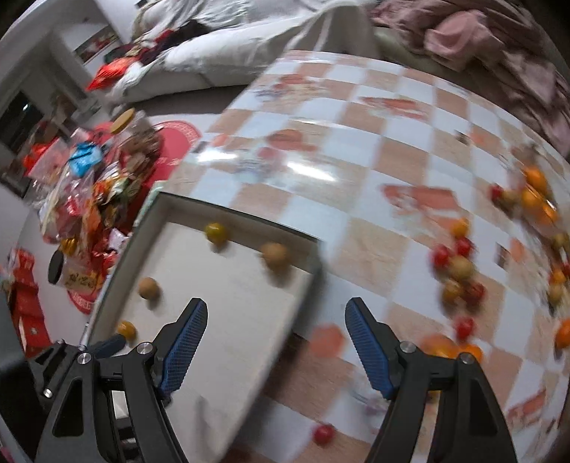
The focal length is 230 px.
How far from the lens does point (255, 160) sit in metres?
0.28

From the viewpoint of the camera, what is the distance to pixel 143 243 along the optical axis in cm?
24.7

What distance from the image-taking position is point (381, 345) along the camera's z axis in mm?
76

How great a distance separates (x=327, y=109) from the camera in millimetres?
299

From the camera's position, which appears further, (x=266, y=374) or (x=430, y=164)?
(x=430, y=164)

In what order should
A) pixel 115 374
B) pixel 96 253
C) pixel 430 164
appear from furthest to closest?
pixel 96 253, pixel 430 164, pixel 115 374

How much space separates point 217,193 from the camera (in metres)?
0.27

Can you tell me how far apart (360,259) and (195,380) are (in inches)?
7.74

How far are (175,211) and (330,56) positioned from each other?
431mm

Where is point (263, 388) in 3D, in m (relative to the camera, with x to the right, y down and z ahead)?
(-0.018, 0.140, 0.169)

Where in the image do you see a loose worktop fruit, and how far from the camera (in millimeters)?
(464, 329), 139 millimeters

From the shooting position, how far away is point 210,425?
0.15 metres

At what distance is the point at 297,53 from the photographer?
40.2 centimetres

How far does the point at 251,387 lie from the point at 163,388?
0.457 feet

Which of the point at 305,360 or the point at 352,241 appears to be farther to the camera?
the point at 352,241

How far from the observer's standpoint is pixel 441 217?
20.0 centimetres

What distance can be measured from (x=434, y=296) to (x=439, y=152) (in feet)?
0.60

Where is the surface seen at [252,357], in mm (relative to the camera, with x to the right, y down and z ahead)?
(-28, 111, 179)
